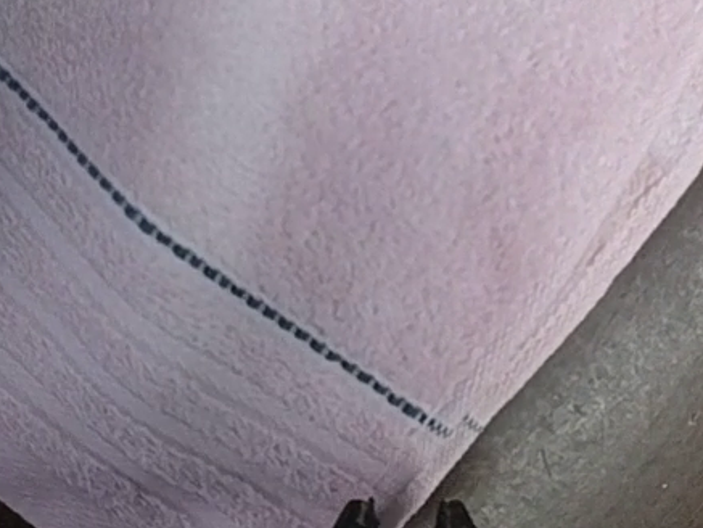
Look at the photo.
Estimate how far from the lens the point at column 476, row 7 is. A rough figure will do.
0.10 m

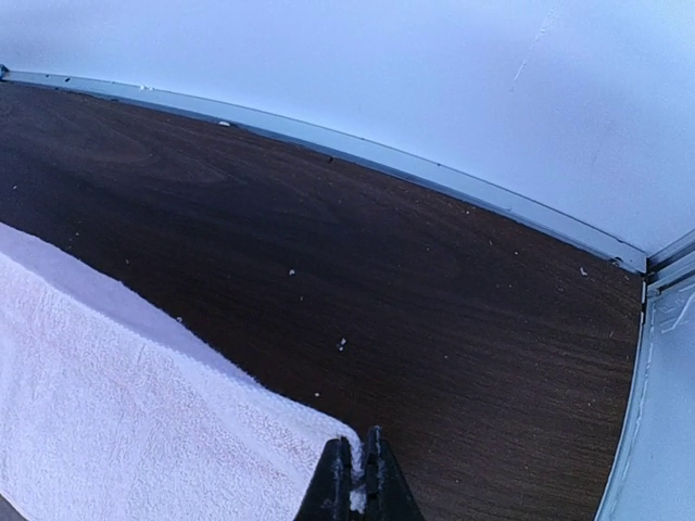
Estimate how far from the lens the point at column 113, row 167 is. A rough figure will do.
0.28 m

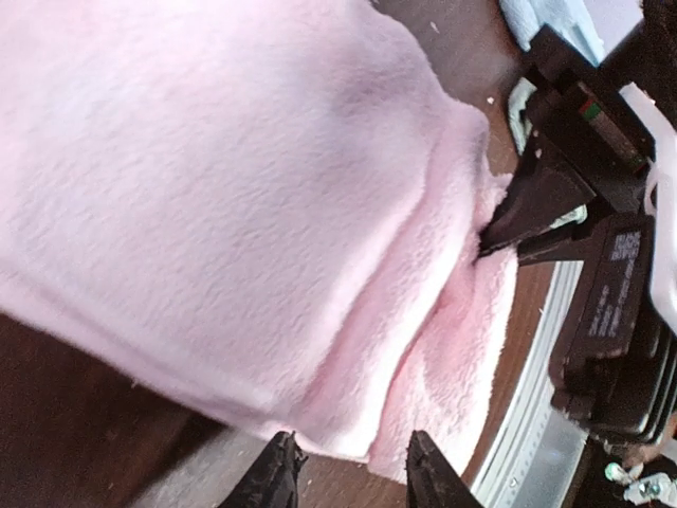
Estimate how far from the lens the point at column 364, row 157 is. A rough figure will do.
0.13 m

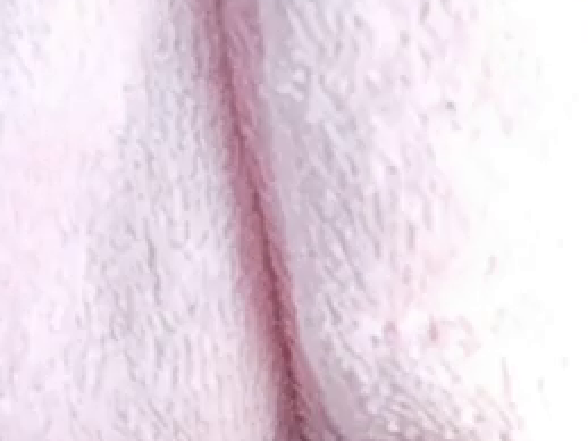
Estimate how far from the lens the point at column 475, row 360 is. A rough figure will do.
0.08 m

